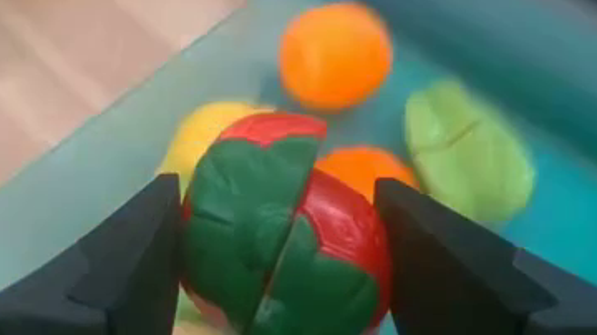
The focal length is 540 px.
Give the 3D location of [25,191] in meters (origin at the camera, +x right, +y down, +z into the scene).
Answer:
(-0.106, 0.010, 0.198)

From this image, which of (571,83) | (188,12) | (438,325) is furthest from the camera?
(188,12)

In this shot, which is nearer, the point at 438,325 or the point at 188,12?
the point at 438,325

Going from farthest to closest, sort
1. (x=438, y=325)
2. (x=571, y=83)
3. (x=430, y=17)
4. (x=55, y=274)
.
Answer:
(x=430, y=17), (x=571, y=83), (x=438, y=325), (x=55, y=274)

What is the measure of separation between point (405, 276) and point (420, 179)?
170mm

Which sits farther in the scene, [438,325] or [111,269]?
[438,325]

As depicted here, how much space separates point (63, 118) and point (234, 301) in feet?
0.733

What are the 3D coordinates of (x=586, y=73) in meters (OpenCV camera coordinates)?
(0.133, -0.044, 0.264)

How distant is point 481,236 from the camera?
3.27 inches

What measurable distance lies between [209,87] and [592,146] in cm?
19.0

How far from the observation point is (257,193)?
8.9 centimetres

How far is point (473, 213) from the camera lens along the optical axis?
0.246m

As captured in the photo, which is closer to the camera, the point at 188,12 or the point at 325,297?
the point at 325,297

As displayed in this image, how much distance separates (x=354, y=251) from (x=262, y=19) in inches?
7.59

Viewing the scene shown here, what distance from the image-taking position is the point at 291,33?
0.262 meters

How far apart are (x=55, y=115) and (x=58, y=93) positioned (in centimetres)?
1.4

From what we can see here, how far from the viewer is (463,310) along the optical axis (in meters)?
0.078

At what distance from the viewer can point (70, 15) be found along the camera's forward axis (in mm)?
306

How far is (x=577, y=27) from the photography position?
25.3cm

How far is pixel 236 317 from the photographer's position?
0.292 feet

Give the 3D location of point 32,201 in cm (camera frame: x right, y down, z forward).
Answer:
(-10.6, 1.4, 20.4)

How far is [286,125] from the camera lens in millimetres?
101

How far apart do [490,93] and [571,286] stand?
24.6 cm
